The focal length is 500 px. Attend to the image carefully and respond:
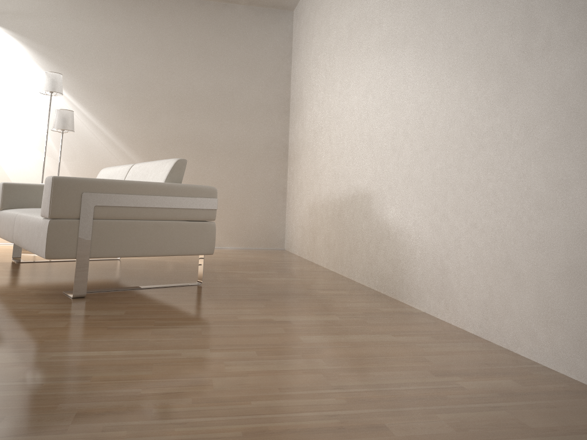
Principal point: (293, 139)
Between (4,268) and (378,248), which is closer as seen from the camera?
(378,248)

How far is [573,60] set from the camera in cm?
155

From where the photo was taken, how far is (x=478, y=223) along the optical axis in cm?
199

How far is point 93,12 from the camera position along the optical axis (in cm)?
550

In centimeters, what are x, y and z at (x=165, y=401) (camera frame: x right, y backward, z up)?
(-30, -119, -62)

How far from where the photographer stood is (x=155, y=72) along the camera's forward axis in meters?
5.56

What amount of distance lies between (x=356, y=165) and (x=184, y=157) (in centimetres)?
262

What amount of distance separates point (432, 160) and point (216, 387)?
1.50 m

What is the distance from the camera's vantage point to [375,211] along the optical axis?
3.07 meters

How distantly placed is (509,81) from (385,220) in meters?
1.28

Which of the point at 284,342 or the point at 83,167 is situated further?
the point at 83,167

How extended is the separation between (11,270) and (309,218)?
2415 mm

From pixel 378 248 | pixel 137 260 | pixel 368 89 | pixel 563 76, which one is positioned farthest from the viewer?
pixel 137 260

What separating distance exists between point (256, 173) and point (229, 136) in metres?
0.52

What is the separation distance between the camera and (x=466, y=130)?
2121 mm

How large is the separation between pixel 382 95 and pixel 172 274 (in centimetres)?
181

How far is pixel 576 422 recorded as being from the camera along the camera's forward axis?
1156 mm

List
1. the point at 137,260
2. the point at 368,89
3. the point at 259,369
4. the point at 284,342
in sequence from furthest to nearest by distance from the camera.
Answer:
1. the point at 137,260
2. the point at 368,89
3. the point at 284,342
4. the point at 259,369

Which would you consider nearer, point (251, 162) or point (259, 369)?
point (259, 369)

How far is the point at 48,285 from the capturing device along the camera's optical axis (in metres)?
2.73

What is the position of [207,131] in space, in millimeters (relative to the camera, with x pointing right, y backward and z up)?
(-957, -5606, 92)

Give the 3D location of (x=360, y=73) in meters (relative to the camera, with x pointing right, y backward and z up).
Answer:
(0.47, -3.50, 0.46)

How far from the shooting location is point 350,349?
5.55 ft
